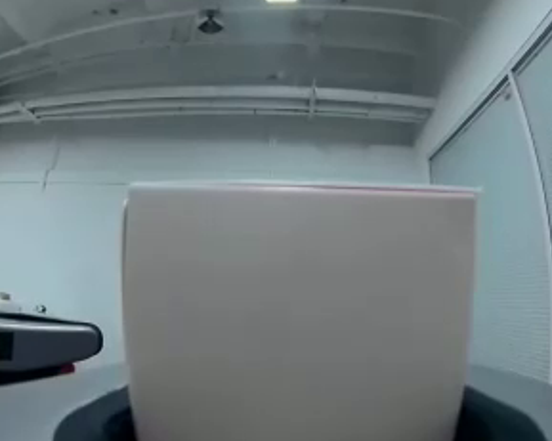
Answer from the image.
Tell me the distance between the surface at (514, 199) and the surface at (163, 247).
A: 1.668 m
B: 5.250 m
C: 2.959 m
A

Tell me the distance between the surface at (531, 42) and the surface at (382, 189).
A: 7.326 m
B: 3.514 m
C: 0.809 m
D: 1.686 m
D

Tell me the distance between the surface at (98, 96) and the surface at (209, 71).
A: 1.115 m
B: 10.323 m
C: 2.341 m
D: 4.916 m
A

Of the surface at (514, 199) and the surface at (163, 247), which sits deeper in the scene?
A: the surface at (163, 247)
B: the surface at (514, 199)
B

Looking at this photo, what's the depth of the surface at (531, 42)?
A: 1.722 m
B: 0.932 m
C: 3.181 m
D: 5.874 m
B

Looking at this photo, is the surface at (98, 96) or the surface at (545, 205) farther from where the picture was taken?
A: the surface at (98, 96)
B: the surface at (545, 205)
A

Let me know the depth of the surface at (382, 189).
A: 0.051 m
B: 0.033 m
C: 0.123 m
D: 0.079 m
D

